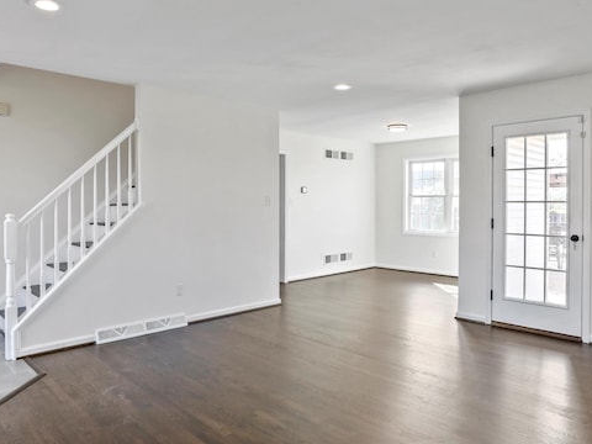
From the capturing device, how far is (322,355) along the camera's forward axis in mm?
4001

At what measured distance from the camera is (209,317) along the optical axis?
5267 millimetres

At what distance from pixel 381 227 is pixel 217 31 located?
662 centimetres

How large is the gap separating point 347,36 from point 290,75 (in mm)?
1125

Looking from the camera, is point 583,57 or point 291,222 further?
point 291,222

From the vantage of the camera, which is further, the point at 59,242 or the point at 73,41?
the point at 59,242

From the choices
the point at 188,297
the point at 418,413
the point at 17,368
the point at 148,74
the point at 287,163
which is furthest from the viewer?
the point at 287,163

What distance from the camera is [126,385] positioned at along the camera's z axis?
3354 mm

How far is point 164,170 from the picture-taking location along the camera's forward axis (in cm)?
487

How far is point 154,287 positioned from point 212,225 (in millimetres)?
982

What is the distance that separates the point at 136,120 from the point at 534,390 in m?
4.31

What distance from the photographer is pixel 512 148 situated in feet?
15.7

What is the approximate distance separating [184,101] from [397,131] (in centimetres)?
377

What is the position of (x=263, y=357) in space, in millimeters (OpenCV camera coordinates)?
(-287, 1172, 3972)

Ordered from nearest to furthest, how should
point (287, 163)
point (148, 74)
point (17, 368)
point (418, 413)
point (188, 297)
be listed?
point (418, 413)
point (17, 368)
point (148, 74)
point (188, 297)
point (287, 163)

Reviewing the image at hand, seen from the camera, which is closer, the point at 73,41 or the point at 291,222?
the point at 73,41

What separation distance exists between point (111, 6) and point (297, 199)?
5.18 m

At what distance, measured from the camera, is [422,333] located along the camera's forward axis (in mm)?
4677

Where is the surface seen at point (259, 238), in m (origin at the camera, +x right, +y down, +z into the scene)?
(-0.47, 0.21, 5.83)

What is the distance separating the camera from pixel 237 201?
5.56m

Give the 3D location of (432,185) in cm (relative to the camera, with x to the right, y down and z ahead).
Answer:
(255, -69, 848)

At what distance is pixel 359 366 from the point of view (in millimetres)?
3735

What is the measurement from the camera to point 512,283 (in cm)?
484
